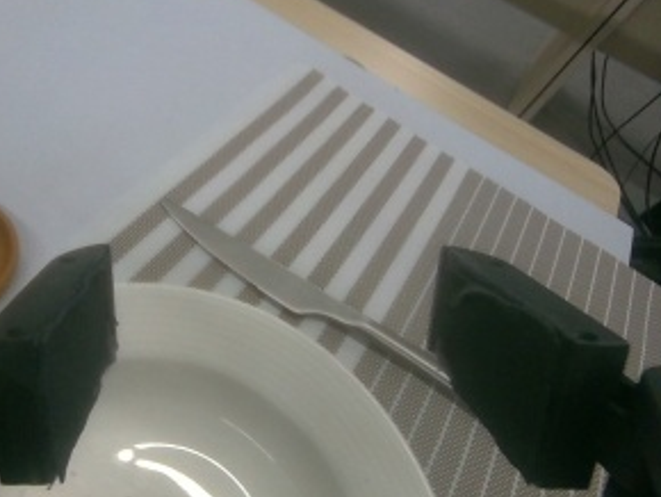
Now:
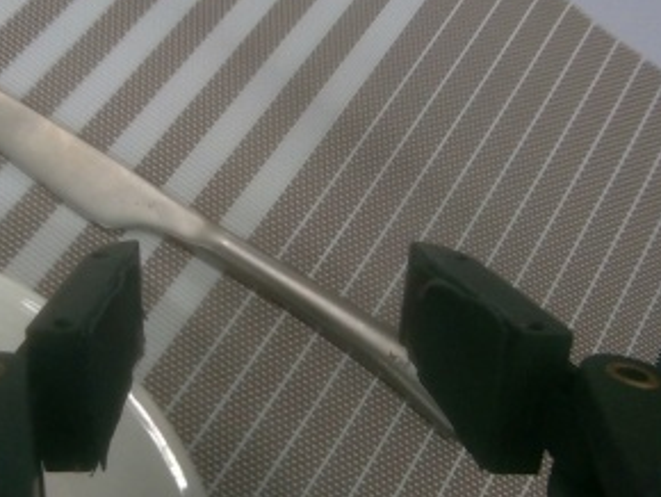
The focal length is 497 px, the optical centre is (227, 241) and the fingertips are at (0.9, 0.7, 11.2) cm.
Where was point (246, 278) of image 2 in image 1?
[382, 348]
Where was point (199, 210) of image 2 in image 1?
[346, 306]
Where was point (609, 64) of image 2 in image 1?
[564, 242]
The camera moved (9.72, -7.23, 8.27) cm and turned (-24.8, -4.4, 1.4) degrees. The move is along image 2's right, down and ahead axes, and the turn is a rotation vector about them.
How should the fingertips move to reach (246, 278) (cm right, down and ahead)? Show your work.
In image 1: (382, 348)
Lens distortion: small
Without the rotation = (382, 348) rotated by (24.8, 4.4, -1.4) degrees = (426, 125)
Shift in x = 426 - 246 = 180 px
Pixels from centre = 426 - 227 = 199 px
Depth = (focal length * move right - pixels from centre * move ahead) / shift = (497 * 9.72 - 199 * 8.27) / 180 = (4830.84 - 1645.73) / 180 = 3185.11 / 180 = 17.7 cm
Right of the camera = (x - centre x) * depth / focal length = (246 - 227) * 17.7 / 497 = 0.7 cm
Down from the camera = (y - centre y) * depth / focal length = (278 - 241) * 17.7 / 497 = 1.3 cm
From the fingertips = (right, down, depth) - fingertips = (0.7, 1.3, 17.7) - (0.9, 0.7, 11.2) = (-0.2, 0.6, 6.5) cm
Between the fingers? no
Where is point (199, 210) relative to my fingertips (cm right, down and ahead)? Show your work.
In image 1: (346, 306)
Lens distortion: small
Without the rotation = (346, 306) rotated by (24.8, 4.4, -1.4) degrees = (392, 81)
Shift in x = 392 - 199 = 193 px
Pixels from centre = 392 - 227 = 165 px
Depth = (focal length * move right - pixels from centre * move ahead) / shift = (497 * 9.72 - 165 * 8.27) / 193 = (4830.84 - 1364.55) / 193 = 3466.29 / 193 = 18.0 cm
Right of the camera = (x - centre x) * depth / focal length = (199 - 227) * 18.0 / 497 = -1.0 cm
Down from the camera = (y - centre y) * depth / focal length = (210 - 241) * 18.0 / 497 = -1.1 cm
From the fingertips = (right, down, depth) - fingertips = (-1.0, -1.1, 18.0) - (0.9, 0.7, 11.2) = (-1.9, -1.8, 6.8) cm
Between the fingers? no
